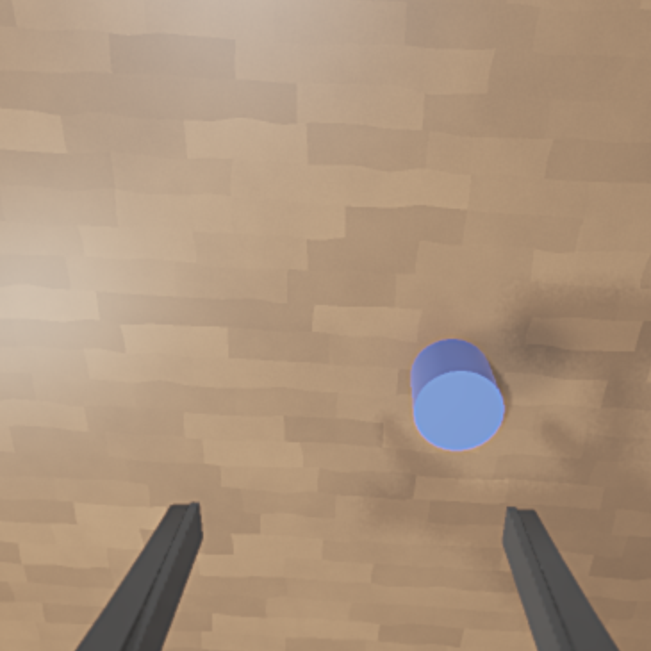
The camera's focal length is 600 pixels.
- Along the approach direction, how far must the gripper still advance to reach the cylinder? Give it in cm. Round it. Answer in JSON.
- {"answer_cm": 10}
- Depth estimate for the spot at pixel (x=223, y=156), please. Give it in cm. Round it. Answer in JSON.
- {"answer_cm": 22}
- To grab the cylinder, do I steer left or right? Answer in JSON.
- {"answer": "right"}
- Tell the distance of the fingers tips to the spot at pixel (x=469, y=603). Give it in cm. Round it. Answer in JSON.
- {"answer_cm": 21}
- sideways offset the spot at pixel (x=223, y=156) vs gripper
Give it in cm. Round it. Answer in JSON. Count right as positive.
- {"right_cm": -5}
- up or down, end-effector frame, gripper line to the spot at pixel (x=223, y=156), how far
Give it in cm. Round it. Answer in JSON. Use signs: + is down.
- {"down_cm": -6}
